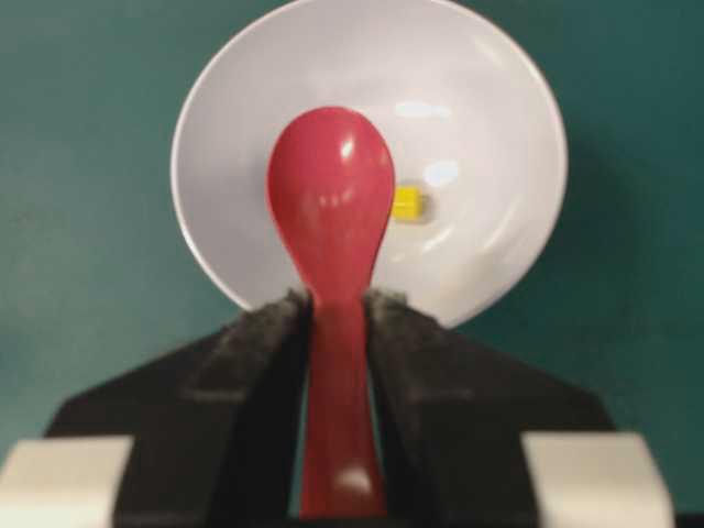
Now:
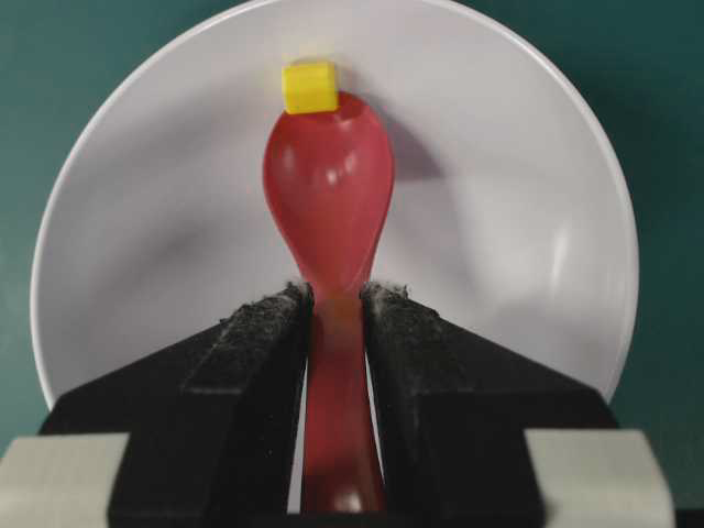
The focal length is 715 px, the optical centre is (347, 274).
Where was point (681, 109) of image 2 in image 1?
[613, 126]
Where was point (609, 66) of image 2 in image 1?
[571, 91]
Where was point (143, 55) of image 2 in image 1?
[257, 19]
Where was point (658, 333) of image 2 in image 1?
[575, 263]
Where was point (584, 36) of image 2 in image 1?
[558, 70]
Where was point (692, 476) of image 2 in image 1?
[583, 360]
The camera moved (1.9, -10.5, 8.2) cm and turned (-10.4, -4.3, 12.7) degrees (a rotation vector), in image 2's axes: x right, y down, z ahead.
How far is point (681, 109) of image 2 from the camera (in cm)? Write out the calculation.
Match in image 1: (613, 126)
Lens distortion: small
Corrected for the turn = (613, 126) rotated by (10.4, 4.3, -12.7) degrees = (637, -91)
Shift in y = -91 − 109 = -200 px
Pixels from centre = -91 − 274 = -365 px
Depth = (focal length × move down − pixels from centre × move ahead) ÷ shift = (715 × (-10.5) − (-365) × 8.2) ÷ (-200) = (-7507.5 − (-2993)) ÷ (-200) = -4514.5 ÷ (-200) = 22.6 cm
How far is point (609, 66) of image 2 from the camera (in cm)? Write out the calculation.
Match in image 1: (571, 91)
Lens distortion: small
Corrected for the turn = (571, 91) rotated by (10.4, 4.3, -12.7) degrees = (584, -119)
Shift in y = -119 − 66 = -185 px
Pixels from centre = -119 − 274 = -393 px
Depth = (focal length × move down − pixels from centre × move ahead) ÷ shift = (715 × (-10.5) − (-393) × 8.2) ÷ (-185) = (-7507.5 − (-3222.6)) ÷ (-185) = -4284.9 ÷ (-185) = 23.2 cm
